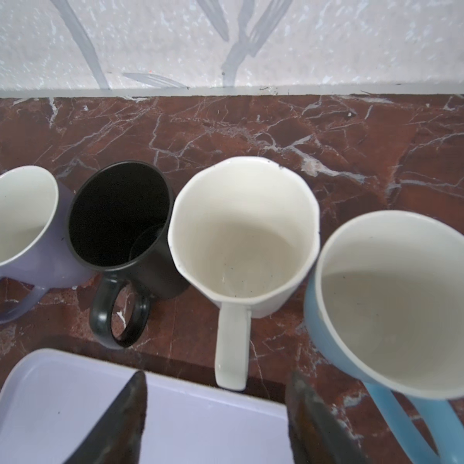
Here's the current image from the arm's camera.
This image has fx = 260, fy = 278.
Query: To end up at the dark mug at (123, 202), should the handle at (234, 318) be nudged left or right?
[1] right [2] left
Result: 2
Query: In the picture, would the handle be moved right or left to get to the light blue mug at (381, 261)?
[1] right [2] left
Result: 1
Query: Which way does the dark mug at (123, 202) need to move relative to the camera to reach the handle, farther or closer?
[1] farther [2] closer
Result: 2
Query: If the gripper has to reach the dark mug at (123, 202), which way should it move vertically in the image, up or down?
[1] down [2] up
Result: 2
Query: With respect to the picture, does the dark mug at (123, 202) head down or up to reach the handle?
[1] down [2] up
Result: 1
